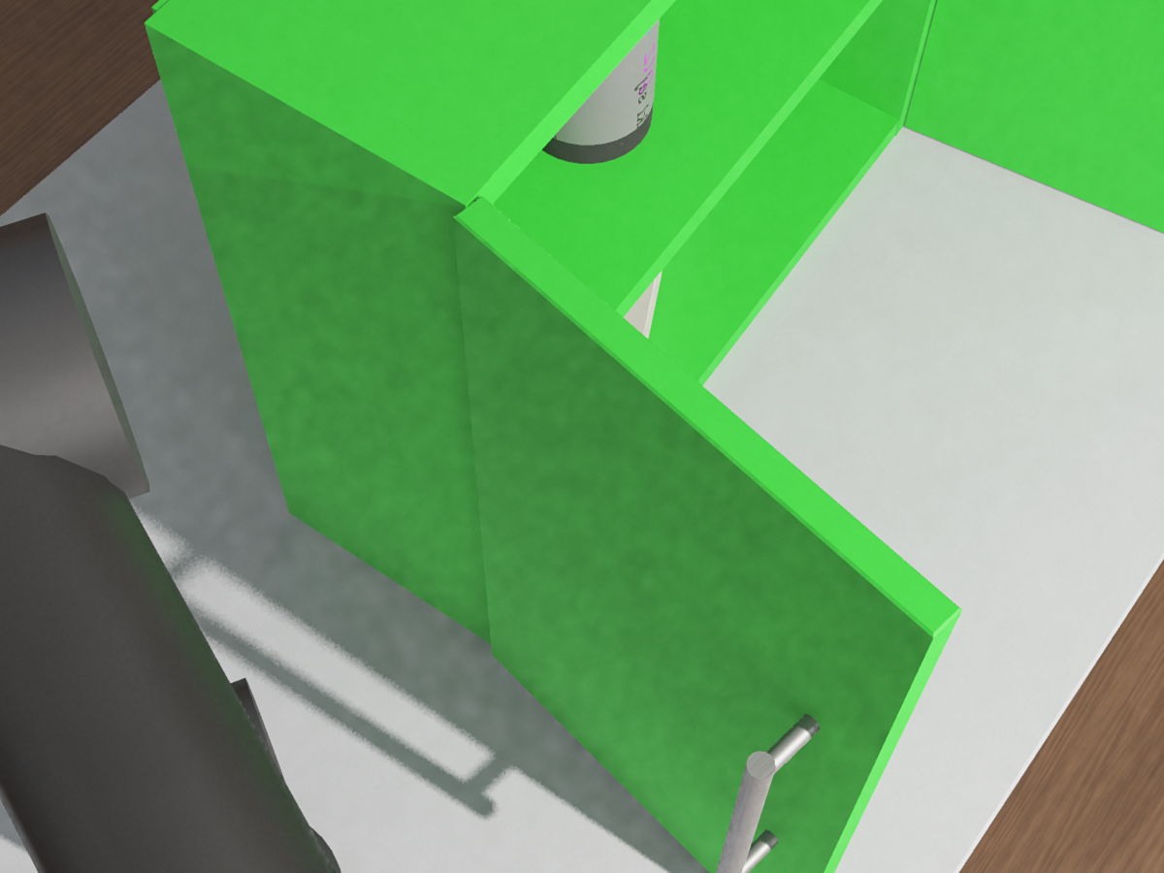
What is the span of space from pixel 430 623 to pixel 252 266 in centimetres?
27.9

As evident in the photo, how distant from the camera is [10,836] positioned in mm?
908

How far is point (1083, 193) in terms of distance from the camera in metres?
1.120

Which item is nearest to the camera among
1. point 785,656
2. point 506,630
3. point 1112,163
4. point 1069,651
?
point 785,656

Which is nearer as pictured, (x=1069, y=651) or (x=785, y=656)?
(x=785, y=656)

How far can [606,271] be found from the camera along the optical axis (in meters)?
0.839

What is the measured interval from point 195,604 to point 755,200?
1.420 ft

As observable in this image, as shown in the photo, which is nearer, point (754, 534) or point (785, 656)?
point (754, 534)

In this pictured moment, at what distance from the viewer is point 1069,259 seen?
1.104m

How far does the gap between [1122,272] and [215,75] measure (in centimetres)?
65.9

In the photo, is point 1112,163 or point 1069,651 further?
point 1112,163

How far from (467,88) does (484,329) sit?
3.56 inches

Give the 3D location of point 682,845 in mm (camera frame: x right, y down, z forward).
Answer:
(53, 215, 906)

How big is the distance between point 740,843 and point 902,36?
58.0 cm

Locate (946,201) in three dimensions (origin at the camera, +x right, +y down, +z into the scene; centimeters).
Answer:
(23.9, -15.4, 112.6)

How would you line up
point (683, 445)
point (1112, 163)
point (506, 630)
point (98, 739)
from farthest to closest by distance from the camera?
point (1112, 163) → point (506, 630) → point (683, 445) → point (98, 739)

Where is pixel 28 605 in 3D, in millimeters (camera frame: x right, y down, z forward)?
(-120, 37, 372)

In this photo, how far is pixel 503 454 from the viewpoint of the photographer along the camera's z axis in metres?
0.732

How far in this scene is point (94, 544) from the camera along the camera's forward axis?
1.258 ft

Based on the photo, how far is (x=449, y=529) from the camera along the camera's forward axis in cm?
86.8

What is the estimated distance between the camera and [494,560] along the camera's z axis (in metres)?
0.841

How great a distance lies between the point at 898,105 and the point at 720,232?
0.505 feet

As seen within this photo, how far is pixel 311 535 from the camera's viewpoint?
999 mm
